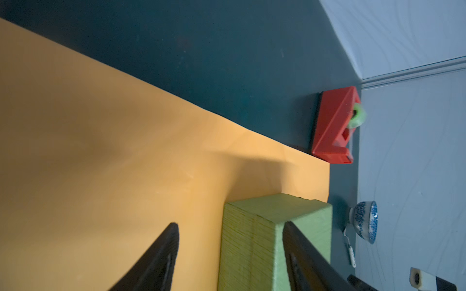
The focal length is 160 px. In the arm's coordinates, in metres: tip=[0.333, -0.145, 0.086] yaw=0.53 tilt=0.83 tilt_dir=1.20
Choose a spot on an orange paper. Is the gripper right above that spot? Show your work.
Orange paper: pixel (118, 161)
Where the gripper would land: (174, 199)
Gap right in the image ≈ -0.044 m
Gap up in the image ≈ 0.036 m
Image right, in the arm's axes = (cos(yaw), sin(yaw)) = (cos(0.53), sin(0.53)) = (0.863, 0.506)
Image up, in the arm's axes = (-sin(yaw), cos(yaw)) = (-0.506, 0.863)
Move = gap right × image right + gap up × image up = -0.044 × (0.863, 0.506) + 0.036 × (-0.506, 0.863) = (-0.056, 0.009) m
New position = tip + move = (0.333, -0.145) + (-0.056, 0.009) = (0.277, -0.136) m
Distance to move = √((-0.056)² + 0.009²) = 0.057 m
Lined up (within 0.02 m)? 0.057 ≥ 0.02, so no
